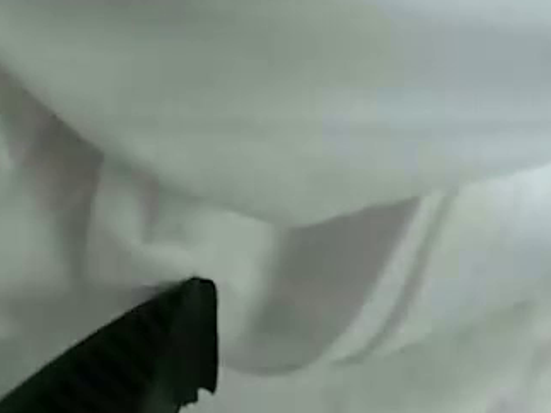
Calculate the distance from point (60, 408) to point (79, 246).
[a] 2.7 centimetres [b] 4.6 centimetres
[b]
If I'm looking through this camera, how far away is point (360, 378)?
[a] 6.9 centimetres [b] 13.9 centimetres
[b]
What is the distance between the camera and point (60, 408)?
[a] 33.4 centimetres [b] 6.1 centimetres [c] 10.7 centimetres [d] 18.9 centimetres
[c]
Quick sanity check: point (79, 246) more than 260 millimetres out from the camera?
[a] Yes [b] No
[b]
